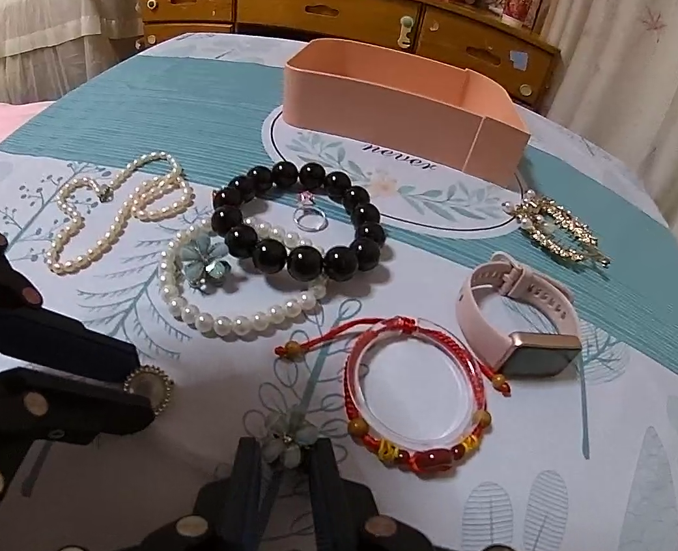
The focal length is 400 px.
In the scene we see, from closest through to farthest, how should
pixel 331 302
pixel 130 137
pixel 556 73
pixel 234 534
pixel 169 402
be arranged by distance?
pixel 234 534 < pixel 169 402 < pixel 331 302 < pixel 130 137 < pixel 556 73

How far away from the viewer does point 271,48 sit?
434mm

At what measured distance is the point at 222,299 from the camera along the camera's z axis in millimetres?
166

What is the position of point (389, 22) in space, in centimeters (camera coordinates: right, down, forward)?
(14.9, -65.0, 86.6)

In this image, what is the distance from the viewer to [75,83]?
106.0cm

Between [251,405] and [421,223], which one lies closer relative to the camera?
[251,405]

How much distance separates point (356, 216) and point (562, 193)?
217mm

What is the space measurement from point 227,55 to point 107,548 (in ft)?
1.534

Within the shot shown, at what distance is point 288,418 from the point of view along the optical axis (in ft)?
0.431

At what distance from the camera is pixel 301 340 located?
0.158m

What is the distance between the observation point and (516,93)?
88.8 cm

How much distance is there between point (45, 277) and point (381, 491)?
180 mm

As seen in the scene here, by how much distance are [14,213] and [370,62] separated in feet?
1.064

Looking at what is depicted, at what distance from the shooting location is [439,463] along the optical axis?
12.7cm

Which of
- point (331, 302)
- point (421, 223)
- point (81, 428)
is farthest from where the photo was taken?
point (421, 223)

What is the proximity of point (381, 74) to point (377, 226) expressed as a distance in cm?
23.8

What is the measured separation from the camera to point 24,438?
0.067 meters

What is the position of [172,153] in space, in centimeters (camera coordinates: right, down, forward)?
(-10.6, -8.5, 24.1)

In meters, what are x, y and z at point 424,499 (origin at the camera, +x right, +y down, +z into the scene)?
(0.033, 0.077, 0.122)

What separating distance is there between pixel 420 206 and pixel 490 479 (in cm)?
15.9

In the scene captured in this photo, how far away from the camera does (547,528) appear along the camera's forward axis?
11.9 centimetres

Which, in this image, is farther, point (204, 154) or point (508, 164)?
point (508, 164)

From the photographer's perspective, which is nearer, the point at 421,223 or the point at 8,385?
the point at 8,385
